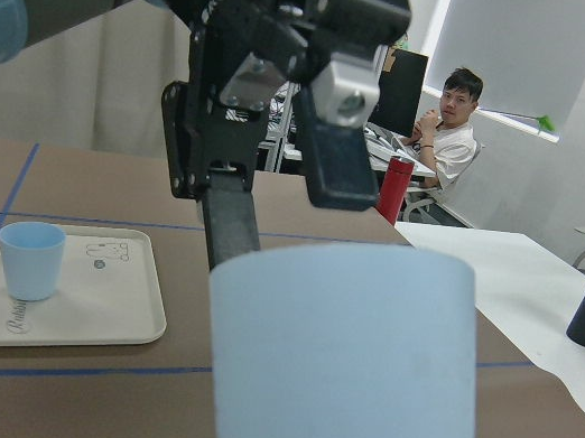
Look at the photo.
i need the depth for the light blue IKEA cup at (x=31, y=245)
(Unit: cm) 69.4
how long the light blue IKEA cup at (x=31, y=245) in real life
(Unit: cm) 10.5
